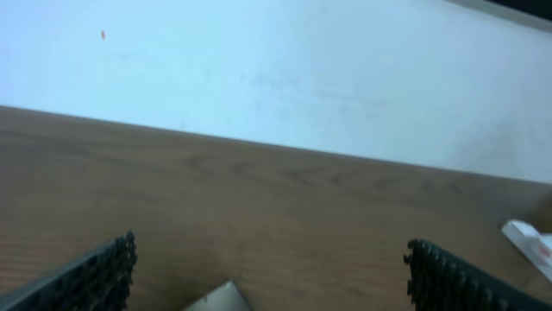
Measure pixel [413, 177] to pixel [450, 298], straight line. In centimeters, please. 67.2 centimetres
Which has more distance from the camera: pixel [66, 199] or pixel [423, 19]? pixel [423, 19]
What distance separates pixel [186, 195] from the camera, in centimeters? 44.5 centimetres
